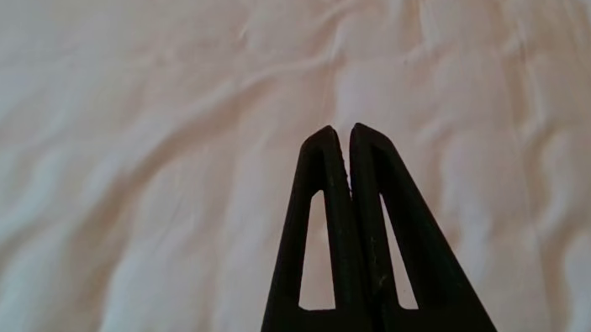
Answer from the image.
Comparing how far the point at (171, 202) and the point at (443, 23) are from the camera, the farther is the point at (443, 23).
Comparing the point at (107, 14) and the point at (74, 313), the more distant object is the point at (107, 14).
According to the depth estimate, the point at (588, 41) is 14.5 in from the camera.
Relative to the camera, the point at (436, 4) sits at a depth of 15.4 in.
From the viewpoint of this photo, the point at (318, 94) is 13.6 in away.
